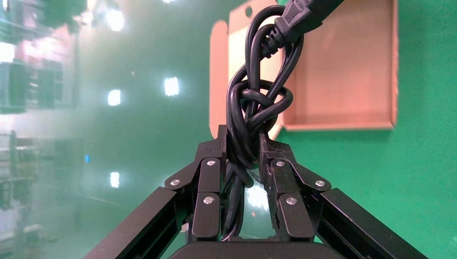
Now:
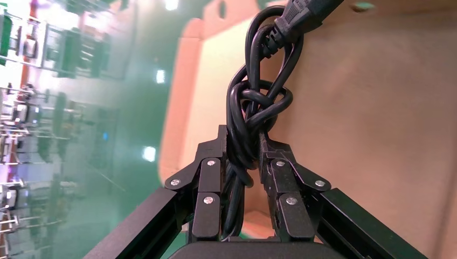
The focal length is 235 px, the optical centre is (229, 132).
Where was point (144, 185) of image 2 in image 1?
[193, 155]
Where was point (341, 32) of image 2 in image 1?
[325, 26]
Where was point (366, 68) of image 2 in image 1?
[342, 43]
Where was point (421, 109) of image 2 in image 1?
[371, 58]
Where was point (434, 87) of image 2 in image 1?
[375, 46]
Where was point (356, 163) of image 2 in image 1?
[346, 91]
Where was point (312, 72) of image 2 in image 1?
[313, 50]
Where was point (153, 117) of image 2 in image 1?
[194, 103]
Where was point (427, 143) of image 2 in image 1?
[377, 72]
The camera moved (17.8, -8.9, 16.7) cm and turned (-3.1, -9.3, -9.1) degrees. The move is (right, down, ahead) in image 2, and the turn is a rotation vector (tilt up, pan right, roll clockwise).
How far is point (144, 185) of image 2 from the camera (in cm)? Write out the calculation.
In image 1: (193, 155)
Lens distortion: small
Corrected for the turn = (193, 155) rotated by (3.1, 9.3, 9.1) degrees = (229, 139)
Disparity in x = 229 - 144 = 85 px
Pixels from centre = 229 - 229 = 0 px
Depth = (focal length * move right - pixels from centre * move ahead) / disparity = (235 * 17.8 - 0 * 16.7) / 85 = (4183 - 0) / 85 = 4183 / 85 = 49.2 cm
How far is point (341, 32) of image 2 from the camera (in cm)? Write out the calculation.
In image 1: (325, 26)
Lens distortion: small
Corrected for the turn = (325, 26) rotated by (3.1, 9.3, 9.1) degrees = (396, 21)
Disparity in x = 396 - 341 = 55 px
Pixels from centre = 396 - 229 = 167 px
Depth = (focal length * move right - pixels from centre * move ahead) / disparity = (235 * 17.8 - 167 * 16.7) / 55 = (4183 - 2788.9) / 55 = 1394.1 / 55 = 25.3 cm
